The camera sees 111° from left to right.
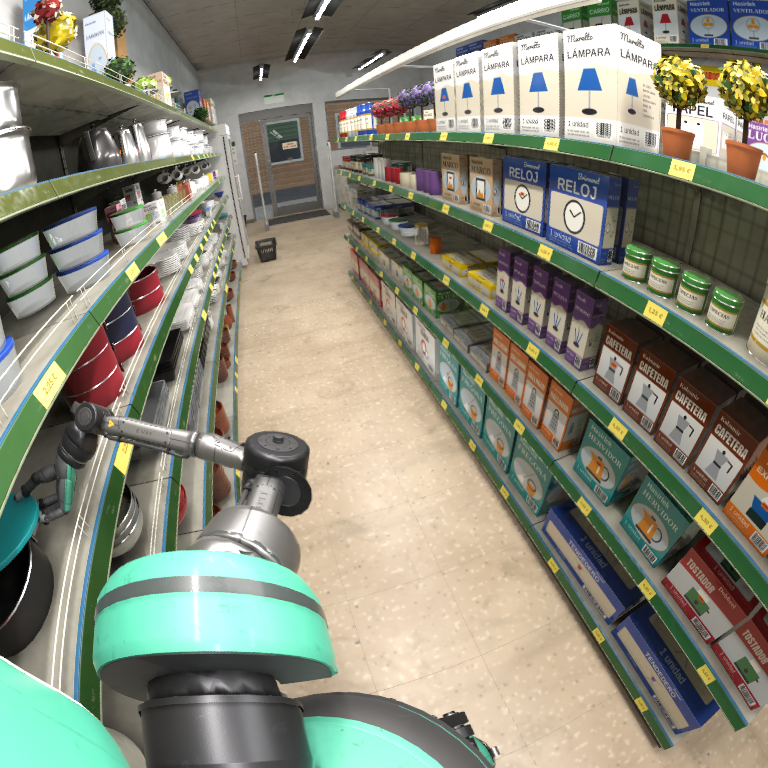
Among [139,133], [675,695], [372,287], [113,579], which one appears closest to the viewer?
[113,579]

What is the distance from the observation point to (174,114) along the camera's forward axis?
1.642m

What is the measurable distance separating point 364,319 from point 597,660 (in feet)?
9.648

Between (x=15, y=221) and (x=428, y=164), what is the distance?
253.6 centimetres

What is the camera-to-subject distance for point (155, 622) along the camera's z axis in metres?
0.178

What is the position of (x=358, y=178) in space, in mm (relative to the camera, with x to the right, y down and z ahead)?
(-198, -1592, 2787)

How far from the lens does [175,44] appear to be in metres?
3.497

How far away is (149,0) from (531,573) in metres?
5.402

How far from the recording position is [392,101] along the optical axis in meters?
1.912

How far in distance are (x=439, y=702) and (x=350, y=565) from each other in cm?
68.6

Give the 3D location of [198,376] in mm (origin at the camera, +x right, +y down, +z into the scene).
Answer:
(-857, -35, 1697)

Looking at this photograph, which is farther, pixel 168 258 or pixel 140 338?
pixel 168 258

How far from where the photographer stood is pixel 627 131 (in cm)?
69.5

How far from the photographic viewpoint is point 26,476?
2.073 ft

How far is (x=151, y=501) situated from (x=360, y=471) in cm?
119.3

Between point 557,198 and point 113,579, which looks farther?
point 557,198

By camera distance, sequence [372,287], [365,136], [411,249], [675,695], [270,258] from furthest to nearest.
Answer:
[270,258] > [372,287] > [365,136] > [411,249] > [675,695]

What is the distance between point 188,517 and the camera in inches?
46.46

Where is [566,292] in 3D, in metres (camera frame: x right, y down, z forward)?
(0.542, -0.272, 1.072)

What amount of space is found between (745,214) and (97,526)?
5.472 ft

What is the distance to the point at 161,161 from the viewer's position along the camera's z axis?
135.1cm

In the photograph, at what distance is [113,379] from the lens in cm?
84.2

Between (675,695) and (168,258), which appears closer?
(675,695)
